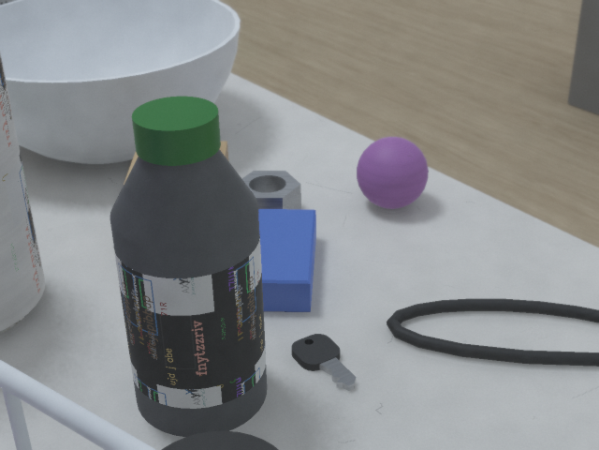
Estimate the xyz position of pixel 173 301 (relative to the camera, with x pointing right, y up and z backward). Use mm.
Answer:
(-45, -27, -320)

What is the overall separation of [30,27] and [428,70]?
6.234ft

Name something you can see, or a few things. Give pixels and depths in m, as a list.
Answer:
- block (287,258): 0.431 m
- bottle (190,274): 0.315 m

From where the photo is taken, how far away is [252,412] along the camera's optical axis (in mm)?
361

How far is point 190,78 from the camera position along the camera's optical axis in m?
0.512

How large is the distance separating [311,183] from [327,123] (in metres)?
0.087

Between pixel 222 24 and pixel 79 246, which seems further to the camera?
pixel 222 24

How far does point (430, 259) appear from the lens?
46.1 cm

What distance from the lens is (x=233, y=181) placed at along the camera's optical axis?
0.322 meters

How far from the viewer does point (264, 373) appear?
366 millimetres

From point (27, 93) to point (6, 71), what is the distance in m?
0.130

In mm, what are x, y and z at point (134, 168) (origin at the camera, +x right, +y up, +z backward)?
(-59, 20, -320)

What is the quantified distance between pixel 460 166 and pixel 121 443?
5.834 feet

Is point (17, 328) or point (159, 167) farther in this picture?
point (17, 328)

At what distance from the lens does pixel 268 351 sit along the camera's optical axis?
39.9 centimetres

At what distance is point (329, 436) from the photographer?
13.88 inches

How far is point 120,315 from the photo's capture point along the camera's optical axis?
0.424 m

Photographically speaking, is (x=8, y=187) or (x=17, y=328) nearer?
(x=8, y=187)
